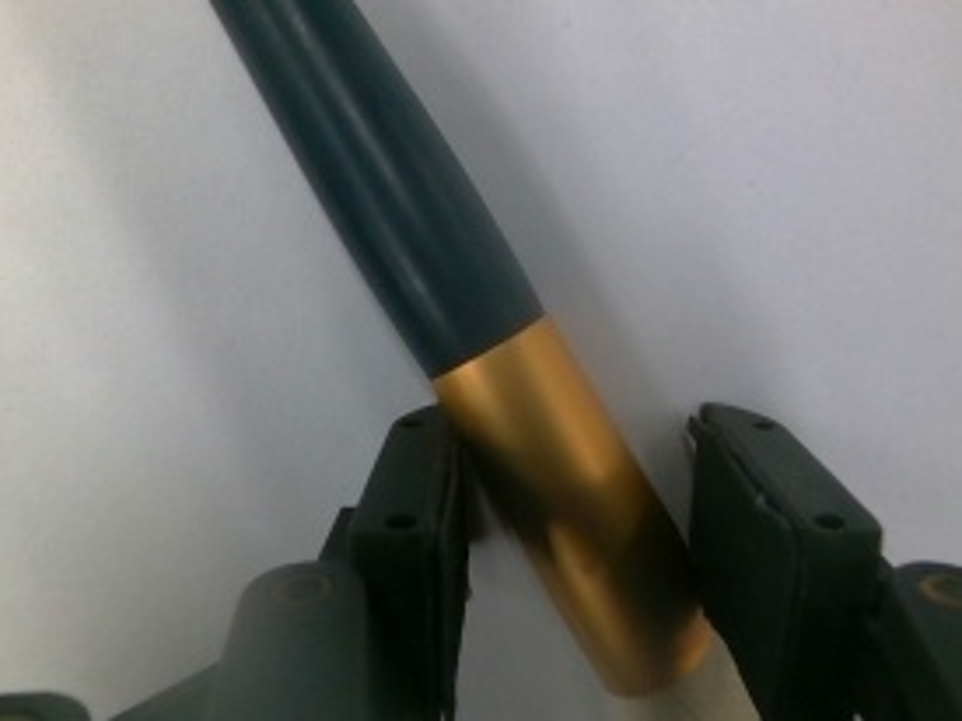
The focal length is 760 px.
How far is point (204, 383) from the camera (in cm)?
10.6
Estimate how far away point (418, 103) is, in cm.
7.7
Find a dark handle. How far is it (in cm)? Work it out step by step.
Pixel: (386, 180)
Edge pixels: (315, 195), (433, 127)
Size in the image = √((433 - 315)² + (195 - 127)²) = 136 px
Real size ≈ 1.4 cm
Distance = focal length × real size / size in the image = 760 × 1.4 / 136 = 7.8 cm
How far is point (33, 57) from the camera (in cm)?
9.6
